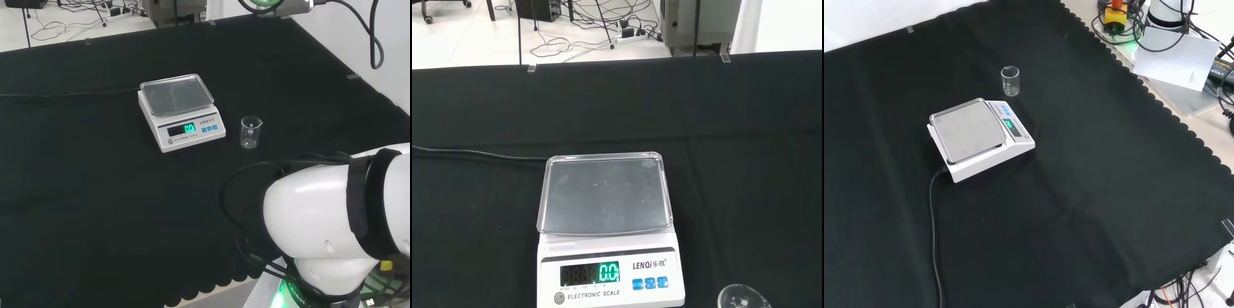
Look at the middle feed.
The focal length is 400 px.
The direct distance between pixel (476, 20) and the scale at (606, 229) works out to 2.853 m.
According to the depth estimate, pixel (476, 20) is 2.992 m from the camera.
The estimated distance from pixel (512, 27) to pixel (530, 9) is 0.189 m.
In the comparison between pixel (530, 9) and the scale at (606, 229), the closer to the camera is the scale at (606, 229).
